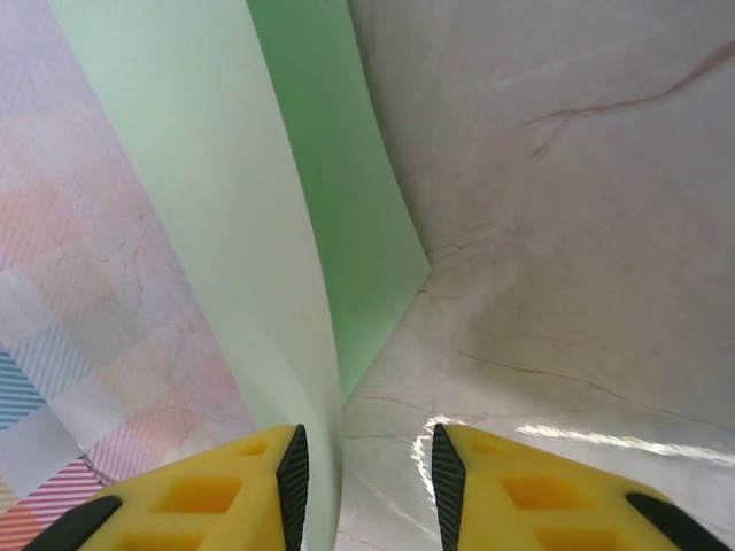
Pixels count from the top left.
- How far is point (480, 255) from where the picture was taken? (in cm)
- 8.6 centimetres
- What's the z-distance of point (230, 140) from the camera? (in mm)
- 111 millimetres
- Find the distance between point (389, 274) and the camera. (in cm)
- 10.1 centimetres
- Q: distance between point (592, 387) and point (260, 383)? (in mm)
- 119 millimetres
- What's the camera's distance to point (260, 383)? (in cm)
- 17.0 centimetres
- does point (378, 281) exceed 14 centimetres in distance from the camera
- no
